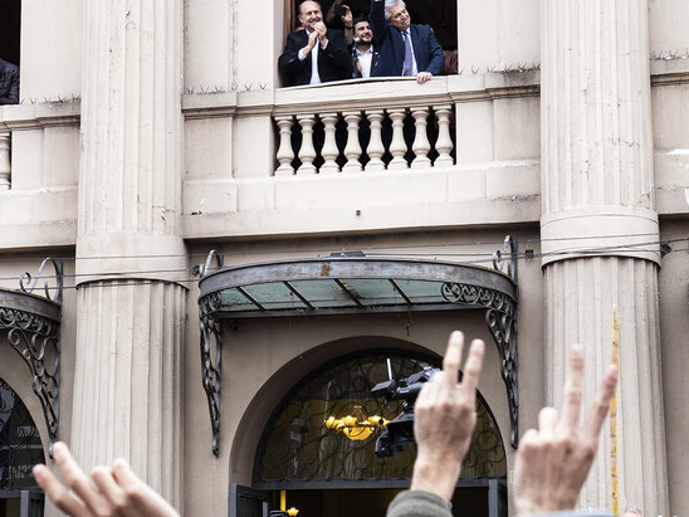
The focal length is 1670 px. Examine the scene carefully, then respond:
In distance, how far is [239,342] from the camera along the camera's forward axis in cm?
1531

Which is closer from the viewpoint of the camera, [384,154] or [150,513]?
[150,513]

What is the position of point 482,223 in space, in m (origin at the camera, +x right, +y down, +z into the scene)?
(1.21, -0.31, 14.64)

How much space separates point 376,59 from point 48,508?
203 inches

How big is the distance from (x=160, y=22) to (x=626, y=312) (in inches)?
198

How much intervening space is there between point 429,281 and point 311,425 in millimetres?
2521

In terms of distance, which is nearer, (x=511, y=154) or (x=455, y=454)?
(x=455, y=454)

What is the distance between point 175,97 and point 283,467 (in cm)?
359

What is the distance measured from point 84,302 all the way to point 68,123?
1962 millimetres

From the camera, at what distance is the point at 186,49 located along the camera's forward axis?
15.7 meters

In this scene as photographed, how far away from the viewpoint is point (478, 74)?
1498 centimetres

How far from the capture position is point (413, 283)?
14.1m

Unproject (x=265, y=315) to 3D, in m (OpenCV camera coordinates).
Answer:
(-0.72, 0.52, 15.22)

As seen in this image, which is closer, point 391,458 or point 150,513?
point 150,513

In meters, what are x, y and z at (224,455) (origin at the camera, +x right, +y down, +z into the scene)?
(-1.08, 1.78, 15.06)

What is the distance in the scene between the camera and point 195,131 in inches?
611

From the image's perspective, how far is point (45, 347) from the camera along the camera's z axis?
15458mm

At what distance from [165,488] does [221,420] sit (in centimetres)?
88

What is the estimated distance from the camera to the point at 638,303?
13694mm

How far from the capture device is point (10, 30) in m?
24.2

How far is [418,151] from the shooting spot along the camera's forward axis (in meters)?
15.0
